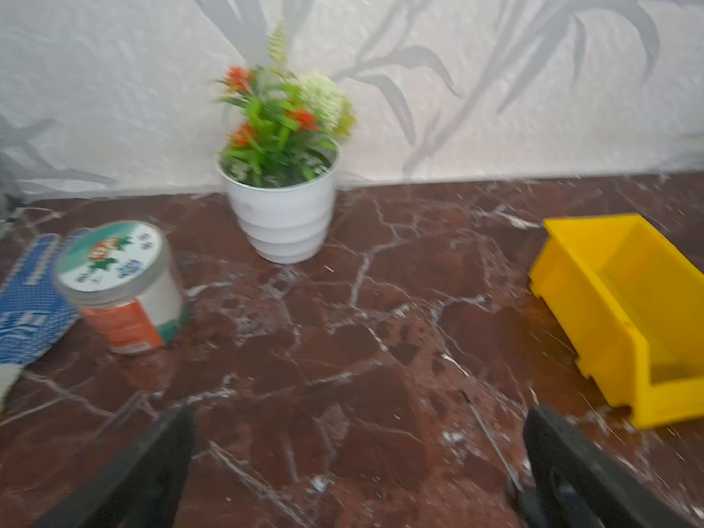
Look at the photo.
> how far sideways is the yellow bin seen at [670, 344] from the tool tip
Best guess: 0.317 metres to the right.
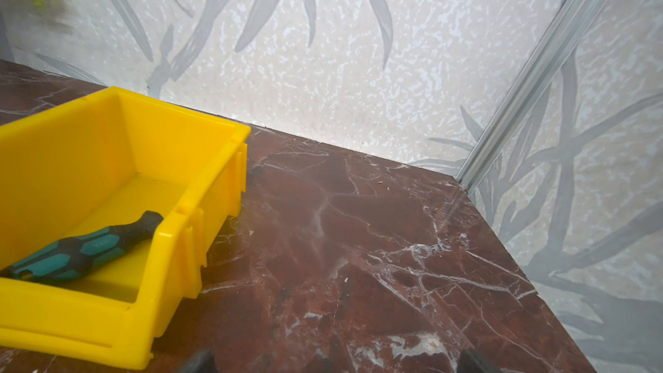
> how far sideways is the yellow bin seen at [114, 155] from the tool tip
Best guess: 0.199 metres to the left.
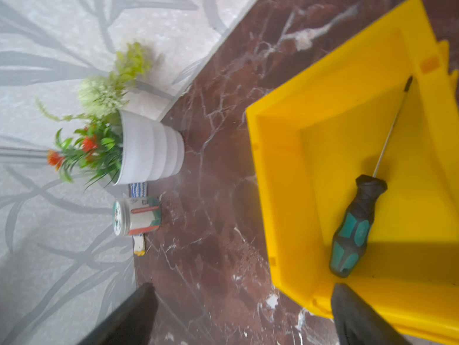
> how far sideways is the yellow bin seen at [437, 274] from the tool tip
Best guess: 0.138 metres to the right.
